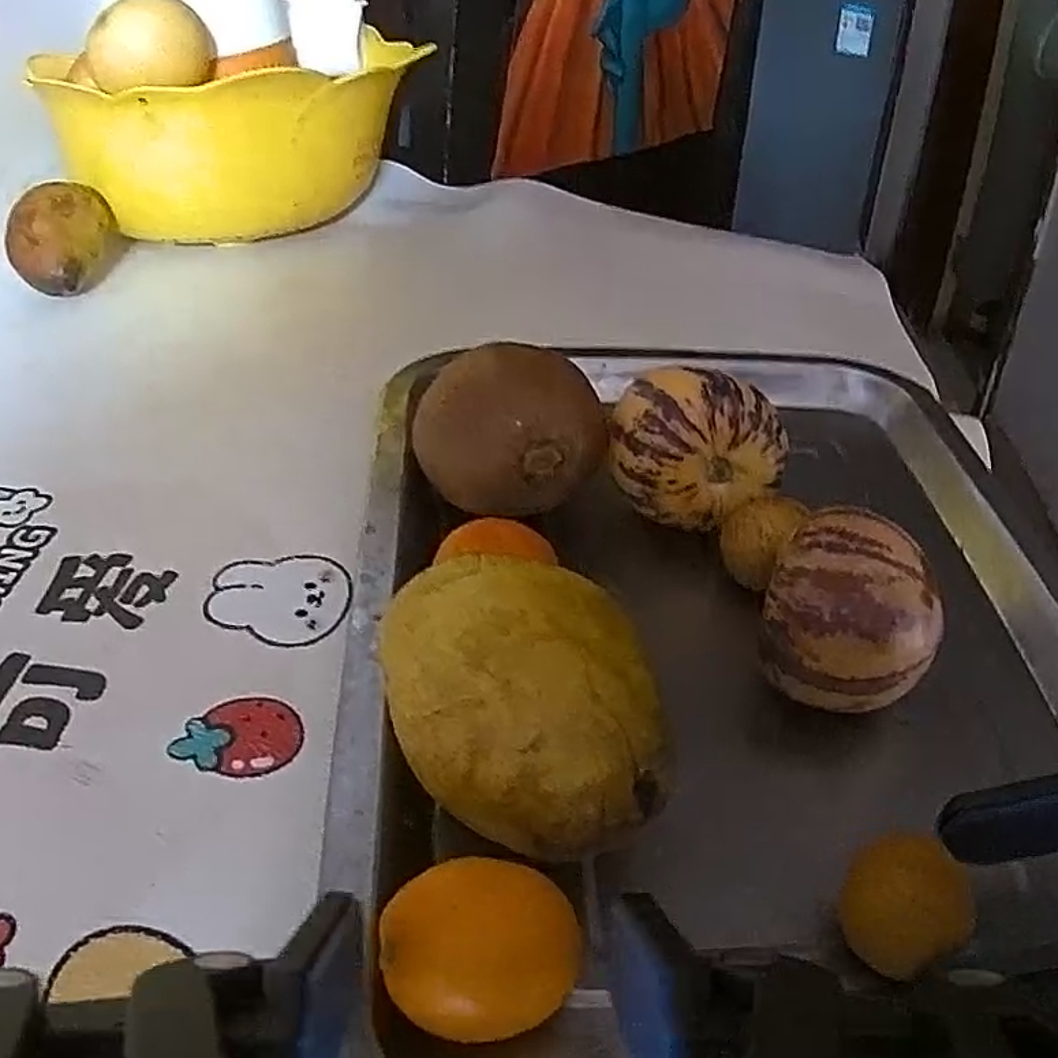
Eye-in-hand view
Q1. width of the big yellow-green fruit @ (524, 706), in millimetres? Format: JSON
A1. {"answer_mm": 50}

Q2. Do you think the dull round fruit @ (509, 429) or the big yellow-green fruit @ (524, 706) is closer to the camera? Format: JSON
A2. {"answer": "big yellow-green fruit"}

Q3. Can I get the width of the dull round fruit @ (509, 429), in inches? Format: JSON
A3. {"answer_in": 2.2}

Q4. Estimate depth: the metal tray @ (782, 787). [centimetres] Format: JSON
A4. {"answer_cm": 22.5}

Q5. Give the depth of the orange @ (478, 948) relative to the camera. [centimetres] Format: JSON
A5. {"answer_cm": 15.8}

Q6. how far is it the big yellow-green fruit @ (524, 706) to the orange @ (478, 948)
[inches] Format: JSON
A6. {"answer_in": 1.8}

